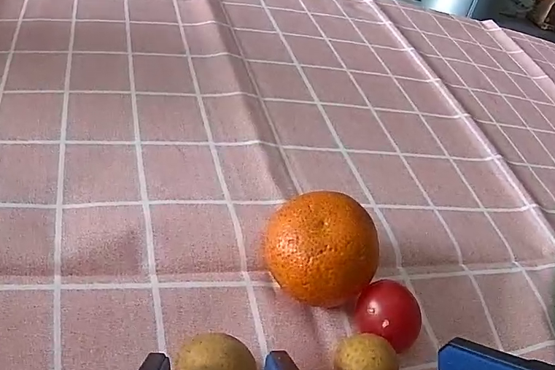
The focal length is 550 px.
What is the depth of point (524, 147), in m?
0.353
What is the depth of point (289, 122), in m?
0.311
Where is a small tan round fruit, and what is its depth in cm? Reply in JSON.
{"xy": [216, 368], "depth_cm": 17.2}
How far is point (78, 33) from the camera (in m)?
0.341
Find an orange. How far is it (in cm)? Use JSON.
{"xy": [321, 250], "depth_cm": 19.9}
